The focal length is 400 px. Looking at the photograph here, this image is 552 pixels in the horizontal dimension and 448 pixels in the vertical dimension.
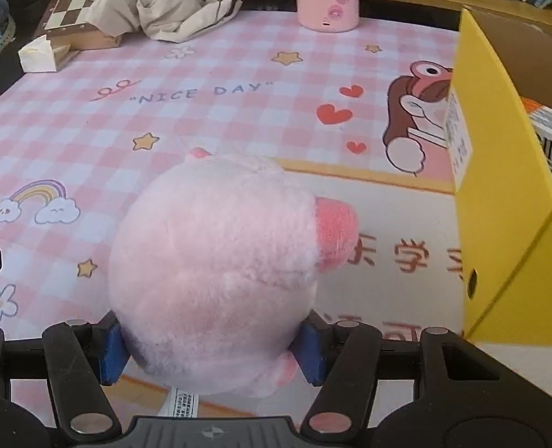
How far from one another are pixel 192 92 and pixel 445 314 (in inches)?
13.05

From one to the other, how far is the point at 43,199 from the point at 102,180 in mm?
58

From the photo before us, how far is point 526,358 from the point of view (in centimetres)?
21.2

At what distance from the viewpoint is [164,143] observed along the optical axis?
1.179 feet

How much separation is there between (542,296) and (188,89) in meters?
0.39

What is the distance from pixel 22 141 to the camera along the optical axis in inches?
15.10

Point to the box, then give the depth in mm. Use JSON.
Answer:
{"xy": [506, 227], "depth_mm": 187}

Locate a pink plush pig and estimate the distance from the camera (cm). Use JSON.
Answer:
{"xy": [217, 276], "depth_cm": 9.6}

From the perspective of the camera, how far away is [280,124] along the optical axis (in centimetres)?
36.9

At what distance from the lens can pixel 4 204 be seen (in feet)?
1.04

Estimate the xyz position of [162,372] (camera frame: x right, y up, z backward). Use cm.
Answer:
(-3.0, -4.2, -10.4)

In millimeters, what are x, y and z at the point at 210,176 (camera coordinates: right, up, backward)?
(-17, 12, -105)

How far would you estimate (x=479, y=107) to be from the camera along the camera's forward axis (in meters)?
0.24

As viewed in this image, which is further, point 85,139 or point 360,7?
point 360,7

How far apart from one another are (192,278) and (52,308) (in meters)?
0.21

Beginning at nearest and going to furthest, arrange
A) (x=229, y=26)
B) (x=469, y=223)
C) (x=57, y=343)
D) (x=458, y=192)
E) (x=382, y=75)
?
(x=57, y=343) < (x=469, y=223) < (x=458, y=192) < (x=382, y=75) < (x=229, y=26)

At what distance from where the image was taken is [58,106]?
1.392 feet

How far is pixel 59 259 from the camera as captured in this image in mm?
277

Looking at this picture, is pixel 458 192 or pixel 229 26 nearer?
pixel 458 192
